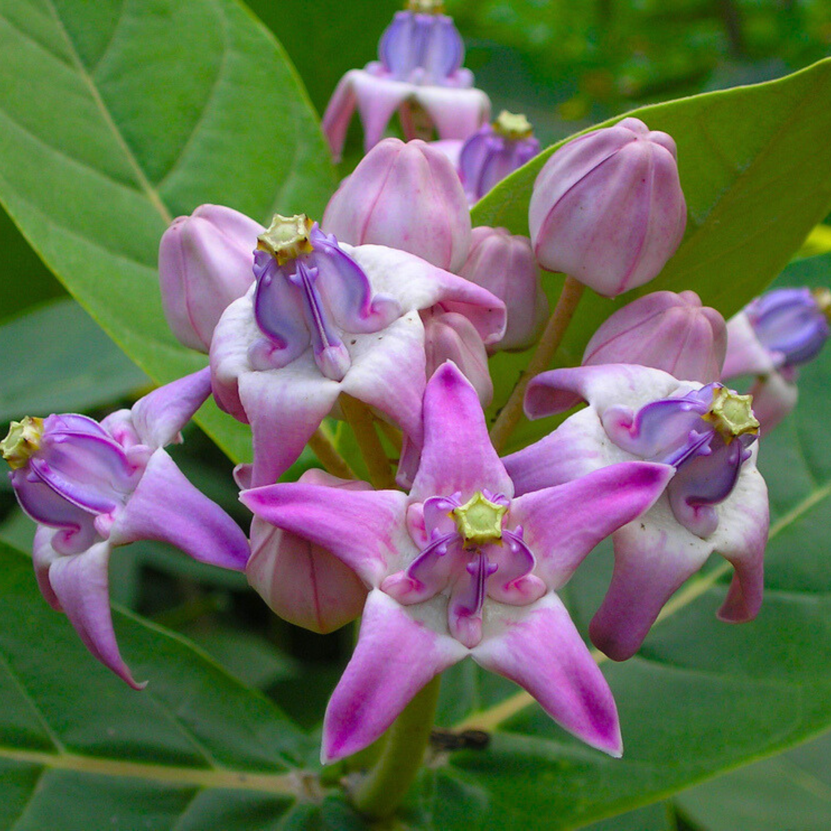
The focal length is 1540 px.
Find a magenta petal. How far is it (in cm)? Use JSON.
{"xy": [341, 523], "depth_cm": 14.4}
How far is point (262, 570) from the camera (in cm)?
15.3
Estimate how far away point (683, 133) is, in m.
0.178
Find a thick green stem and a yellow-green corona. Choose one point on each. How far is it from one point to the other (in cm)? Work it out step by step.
Thick green stem: pixel (538, 361), depth ≈ 17.5 cm
Yellow-green corona: pixel (480, 520), depth ≈ 14.5 cm
Gap in the image plane ≈ 1.8 cm
Depth gap = 17.5 − 14.5 = 3.0 cm
Total distance = √(gap in the image plane² + depth gap²) = √(1.8² + 3.0²) = 3.5 cm
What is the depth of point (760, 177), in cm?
18.1
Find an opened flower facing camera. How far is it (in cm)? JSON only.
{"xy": [464, 571], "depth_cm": 14.9}
